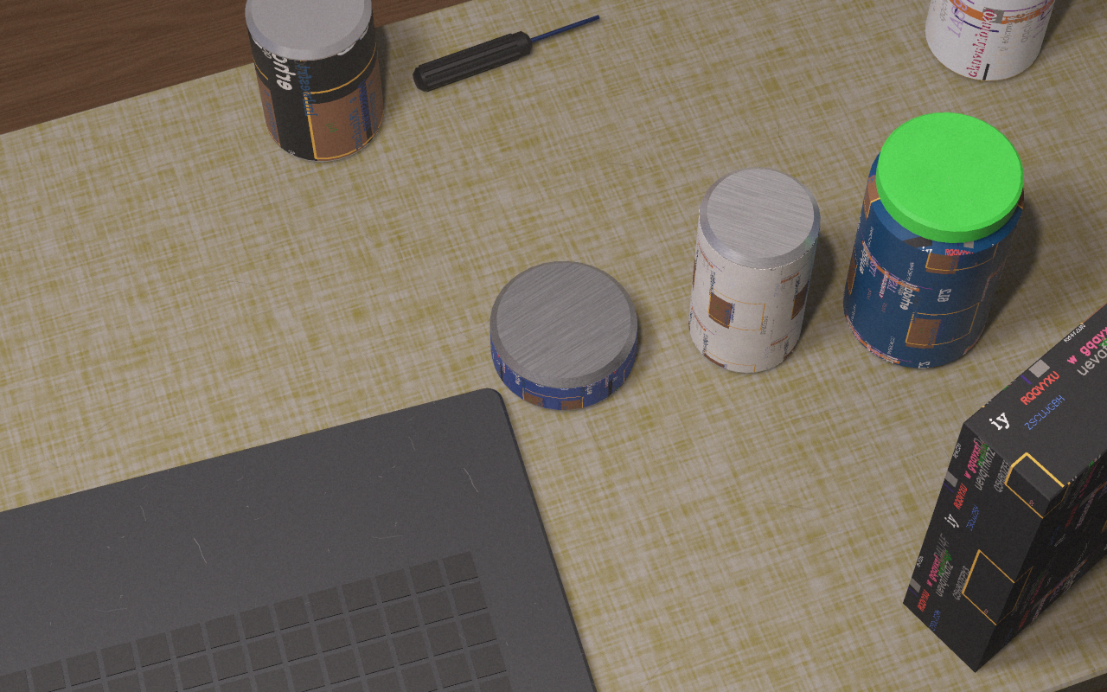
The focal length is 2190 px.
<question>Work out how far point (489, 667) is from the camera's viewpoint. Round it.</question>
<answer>1.2 m</answer>
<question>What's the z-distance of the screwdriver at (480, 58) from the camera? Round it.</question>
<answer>1.4 m</answer>
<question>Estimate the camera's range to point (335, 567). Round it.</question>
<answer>1.2 m</answer>
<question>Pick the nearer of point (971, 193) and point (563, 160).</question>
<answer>point (971, 193)</answer>
